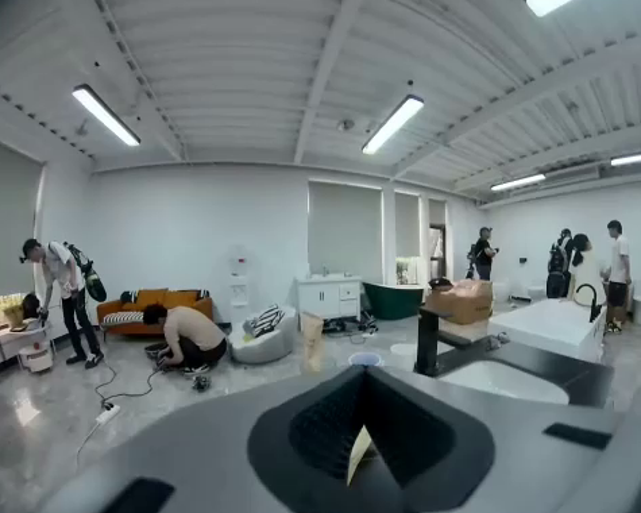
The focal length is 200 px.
- depth of the spot at column 234, row 131
Answer in metres. Round it. Leave out the unit.
= 2.6
- depth of the spot at column 398, row 239
Answer in metres. Round it. Leave out the unit.
= 4.0
- depth of the spot at column 373, row 149
Answer in metres. Round it. Leave out the unit.
= 2.5
- depth of the spot at column 532, row 185
Answer in metres. Round it. Leave out the unit.
= 2.9
- depth of the spot at column 405, row 294
Answer in metres. Round it. Leave out the unit.
= 3.2
